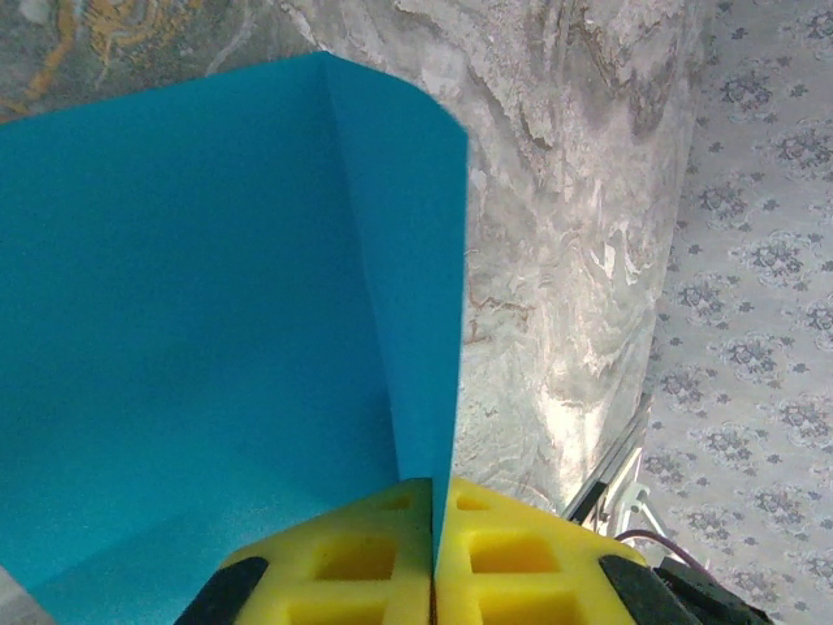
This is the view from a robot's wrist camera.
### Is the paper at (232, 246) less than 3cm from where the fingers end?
No.

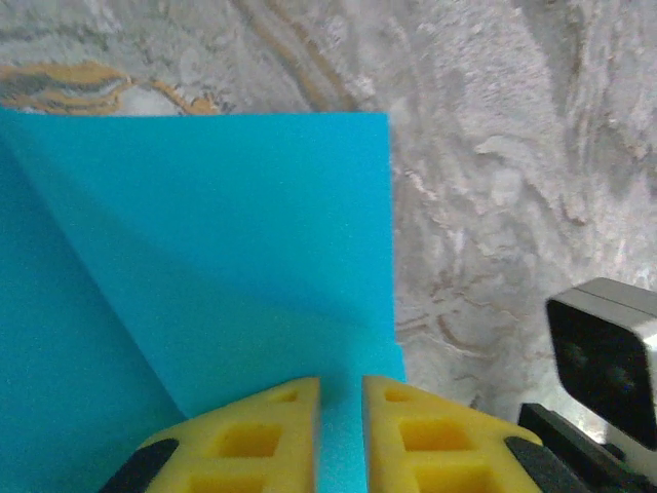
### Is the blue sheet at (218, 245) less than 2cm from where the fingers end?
No.

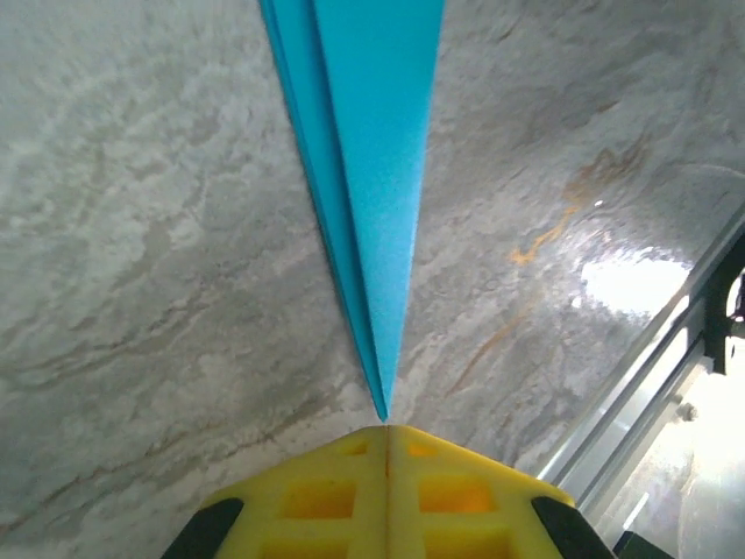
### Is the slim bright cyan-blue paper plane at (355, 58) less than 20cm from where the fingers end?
Yes.

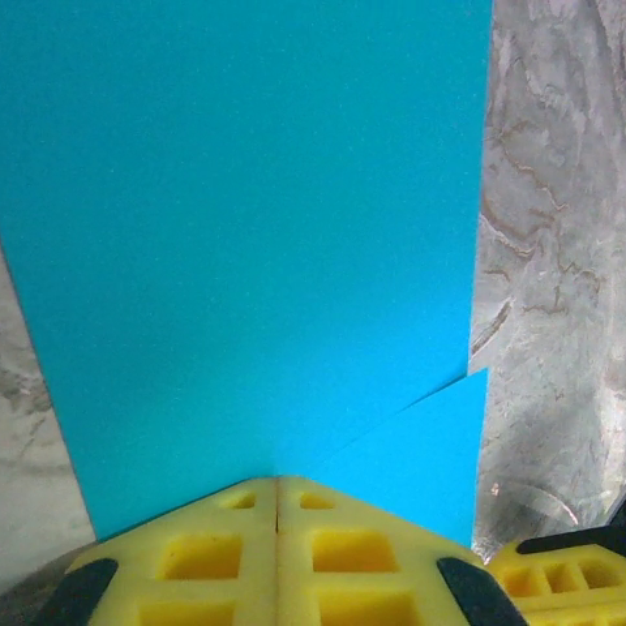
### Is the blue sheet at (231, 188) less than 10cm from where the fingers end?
Yes.

